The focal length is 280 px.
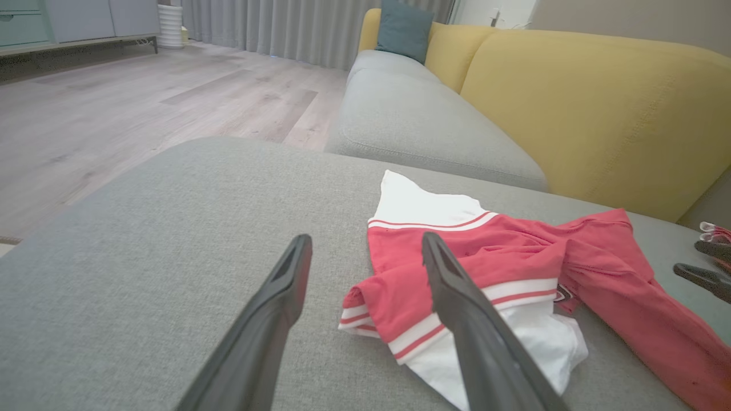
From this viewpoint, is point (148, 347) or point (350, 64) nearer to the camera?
point (148, 347)

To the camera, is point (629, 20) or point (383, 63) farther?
point (383, 63)

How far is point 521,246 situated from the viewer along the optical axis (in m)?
0.247

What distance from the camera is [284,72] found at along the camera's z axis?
2.603 metres

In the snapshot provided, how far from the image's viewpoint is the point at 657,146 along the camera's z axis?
549 millimetres

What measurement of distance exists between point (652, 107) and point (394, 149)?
52.4cm

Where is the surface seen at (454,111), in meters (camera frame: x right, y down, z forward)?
(0.293, -0.351, 0.911)

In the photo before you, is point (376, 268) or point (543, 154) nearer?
point (376, 268)

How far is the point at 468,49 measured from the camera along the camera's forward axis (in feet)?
4.917

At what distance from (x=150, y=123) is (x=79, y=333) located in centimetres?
142.6

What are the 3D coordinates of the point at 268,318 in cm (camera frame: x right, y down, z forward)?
(-2.5, 2.5, 7.0)

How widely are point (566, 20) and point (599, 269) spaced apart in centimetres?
154.8

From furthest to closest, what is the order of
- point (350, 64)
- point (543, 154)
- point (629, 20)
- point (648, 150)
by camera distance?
point (350, 64) > point (629, 20) > point (543, 154) > point (648, 150)

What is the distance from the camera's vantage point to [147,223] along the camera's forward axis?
254 mm

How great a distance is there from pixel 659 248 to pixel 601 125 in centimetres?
35.8

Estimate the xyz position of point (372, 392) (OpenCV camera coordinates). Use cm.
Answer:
(0.5, 11.1, 17.6)

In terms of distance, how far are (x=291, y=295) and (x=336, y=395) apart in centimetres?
12.6

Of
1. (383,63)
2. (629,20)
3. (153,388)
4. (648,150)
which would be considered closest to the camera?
(153,388)

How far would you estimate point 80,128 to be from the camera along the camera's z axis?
42.57 inches

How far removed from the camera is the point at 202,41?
3.208 meters

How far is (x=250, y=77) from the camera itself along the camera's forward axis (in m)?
2.244

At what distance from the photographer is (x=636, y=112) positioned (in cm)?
54.7

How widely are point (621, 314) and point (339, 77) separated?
10.446 feet
